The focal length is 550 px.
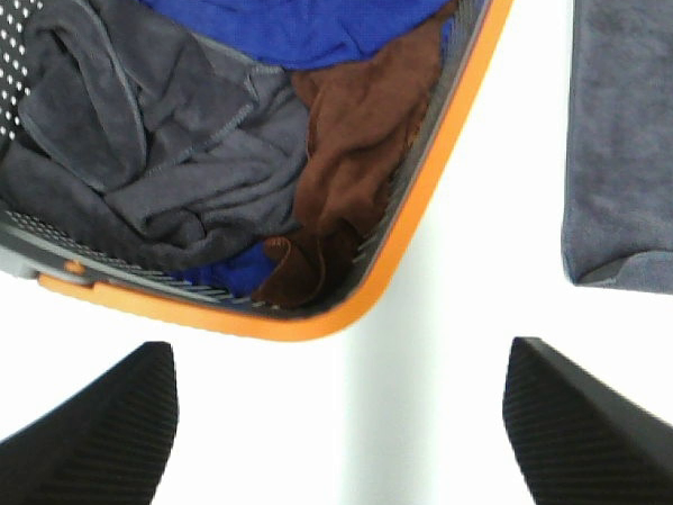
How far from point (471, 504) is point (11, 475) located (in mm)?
401

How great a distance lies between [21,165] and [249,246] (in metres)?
0.148

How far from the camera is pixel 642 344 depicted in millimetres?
429

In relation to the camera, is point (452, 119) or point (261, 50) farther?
point (261, 50)

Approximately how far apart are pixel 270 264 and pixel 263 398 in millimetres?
111

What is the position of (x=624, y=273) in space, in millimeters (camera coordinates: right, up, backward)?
(221, -16, -430)

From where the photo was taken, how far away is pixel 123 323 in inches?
16.56

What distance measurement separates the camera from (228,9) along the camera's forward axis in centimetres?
40.1

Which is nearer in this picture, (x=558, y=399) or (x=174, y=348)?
(x=558, y=399)

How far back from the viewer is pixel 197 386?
16.43 inches

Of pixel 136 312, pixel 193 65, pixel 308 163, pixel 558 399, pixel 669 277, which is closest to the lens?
pixel 558 399

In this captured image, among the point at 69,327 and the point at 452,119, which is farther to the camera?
the point at 69,327

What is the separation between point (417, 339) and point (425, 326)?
1.1 cm

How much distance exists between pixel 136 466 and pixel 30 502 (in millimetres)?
35

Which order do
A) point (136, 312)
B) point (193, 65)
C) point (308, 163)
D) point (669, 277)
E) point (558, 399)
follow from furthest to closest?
point (669, 277)
point (193, 65)
point (308, 163)
point (136, 312)
point (558, 399)

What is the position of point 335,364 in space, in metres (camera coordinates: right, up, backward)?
(-0.001, -0.085, -0.421)

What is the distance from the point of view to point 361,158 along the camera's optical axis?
0.347 meters

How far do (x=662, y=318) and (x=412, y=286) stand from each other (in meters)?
0.193

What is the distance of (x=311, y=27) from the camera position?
1.303ft

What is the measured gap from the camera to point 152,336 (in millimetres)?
421

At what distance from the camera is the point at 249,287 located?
0.370 metres

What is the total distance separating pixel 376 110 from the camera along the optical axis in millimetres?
358

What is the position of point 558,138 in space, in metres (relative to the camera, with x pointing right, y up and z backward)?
(0.179, 0.091, -0.444)
